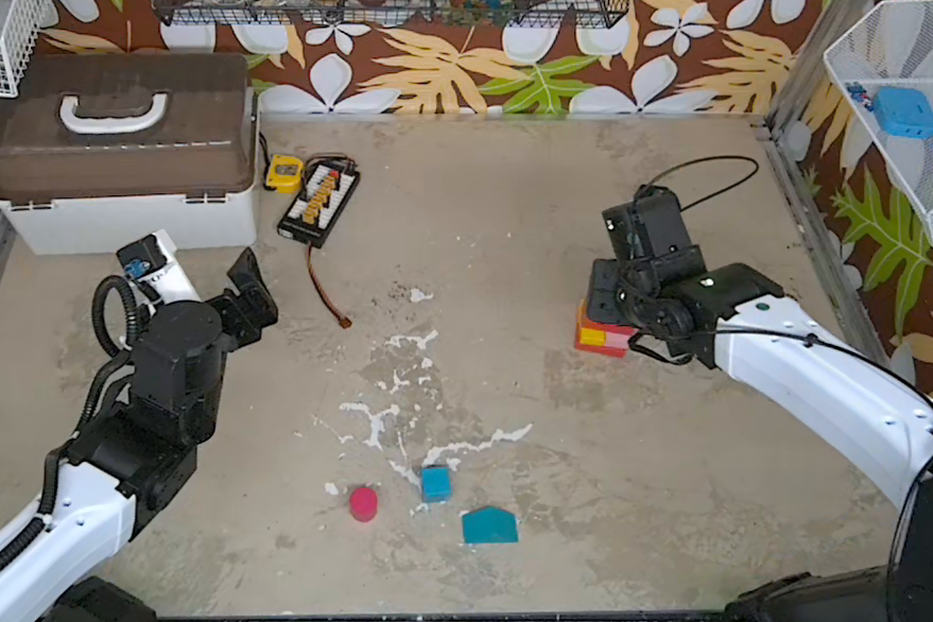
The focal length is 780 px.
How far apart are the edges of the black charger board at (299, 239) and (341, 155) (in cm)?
15.0
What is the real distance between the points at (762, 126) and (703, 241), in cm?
28.8
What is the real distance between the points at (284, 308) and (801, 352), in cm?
63.0
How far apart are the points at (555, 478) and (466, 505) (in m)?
0.108
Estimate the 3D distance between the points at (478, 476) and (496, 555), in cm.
8.5
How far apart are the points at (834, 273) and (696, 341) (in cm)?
63.0
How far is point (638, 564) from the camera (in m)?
0.828
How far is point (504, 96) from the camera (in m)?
1.249
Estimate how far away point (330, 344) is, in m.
0.986
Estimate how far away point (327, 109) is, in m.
1.266
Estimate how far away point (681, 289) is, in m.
0.630
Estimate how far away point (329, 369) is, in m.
0.962
